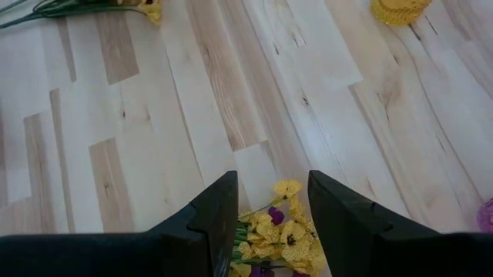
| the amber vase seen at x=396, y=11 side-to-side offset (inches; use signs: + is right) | +6.2 |
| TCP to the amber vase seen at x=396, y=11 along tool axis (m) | 0.224 |
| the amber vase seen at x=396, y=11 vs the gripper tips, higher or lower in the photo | higher |
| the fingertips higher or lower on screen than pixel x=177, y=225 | higher |
